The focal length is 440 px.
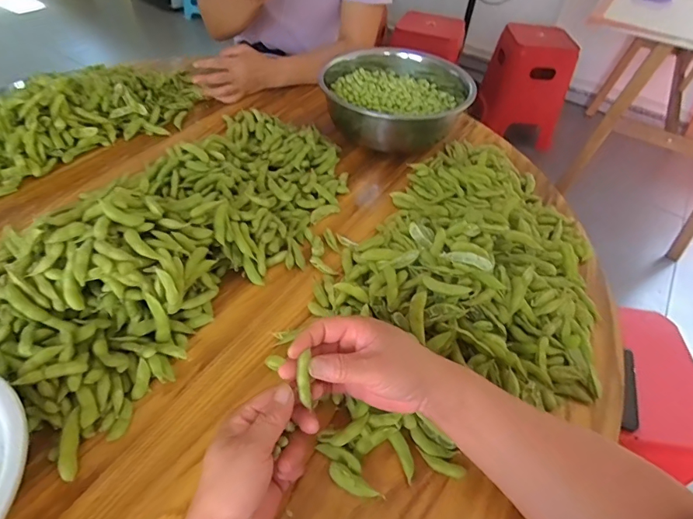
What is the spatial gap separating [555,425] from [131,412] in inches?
14.93

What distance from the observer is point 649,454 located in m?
0.720

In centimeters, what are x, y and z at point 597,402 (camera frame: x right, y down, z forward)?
(26.3, 15.0, 45.7)

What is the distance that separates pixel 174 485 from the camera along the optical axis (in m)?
0.373

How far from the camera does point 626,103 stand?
1786 mm

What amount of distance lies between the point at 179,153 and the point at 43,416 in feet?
1.261

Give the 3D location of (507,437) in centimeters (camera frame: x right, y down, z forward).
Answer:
(13.2, 14.6, 35.8)

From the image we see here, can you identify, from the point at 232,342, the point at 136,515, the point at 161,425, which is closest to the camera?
the point at 136,515

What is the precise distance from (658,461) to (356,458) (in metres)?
0.634

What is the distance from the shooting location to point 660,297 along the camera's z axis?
1.759 m

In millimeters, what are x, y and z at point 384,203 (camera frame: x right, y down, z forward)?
(57, -85, 665)

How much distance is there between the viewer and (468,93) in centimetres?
75.1

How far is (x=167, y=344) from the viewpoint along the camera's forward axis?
445 millimetres

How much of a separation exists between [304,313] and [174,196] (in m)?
0.271

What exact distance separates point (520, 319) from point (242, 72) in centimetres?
65.9

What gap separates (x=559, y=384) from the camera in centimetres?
46.3

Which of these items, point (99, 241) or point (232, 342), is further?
point (232, 342)

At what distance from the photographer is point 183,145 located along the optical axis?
0.631 m

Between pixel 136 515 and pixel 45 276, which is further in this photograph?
pixel 45 276

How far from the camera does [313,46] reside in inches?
38.10

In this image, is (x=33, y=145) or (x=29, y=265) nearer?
(x=29, y=265)

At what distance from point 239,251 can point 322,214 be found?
0.146m

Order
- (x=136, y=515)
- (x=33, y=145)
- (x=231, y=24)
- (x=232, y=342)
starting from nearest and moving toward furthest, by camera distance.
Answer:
(x=136, y=515) < (x=232, y=342) < (x=33, y=145) < (x=231, y=24)
